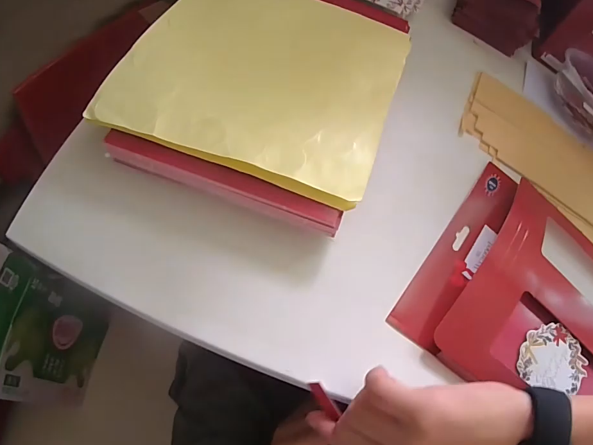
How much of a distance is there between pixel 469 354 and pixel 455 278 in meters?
0.06

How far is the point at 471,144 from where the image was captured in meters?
0.35

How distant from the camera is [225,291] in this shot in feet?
0.81

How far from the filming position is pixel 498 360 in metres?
0.24

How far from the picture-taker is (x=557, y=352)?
0.791ft

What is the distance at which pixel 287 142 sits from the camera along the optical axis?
254mm

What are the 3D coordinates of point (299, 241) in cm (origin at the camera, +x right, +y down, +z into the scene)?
(0.2, 1.3, 26.8)

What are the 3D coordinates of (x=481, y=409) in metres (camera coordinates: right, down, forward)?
(0.089, 0.092, 0.162)

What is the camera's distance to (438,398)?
0.551 ft

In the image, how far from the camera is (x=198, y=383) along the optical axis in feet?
1.13

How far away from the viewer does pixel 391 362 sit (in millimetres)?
244

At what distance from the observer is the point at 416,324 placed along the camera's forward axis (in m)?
0.26

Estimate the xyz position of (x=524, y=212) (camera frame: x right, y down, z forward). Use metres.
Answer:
(0.190, -0.013, 0.293)
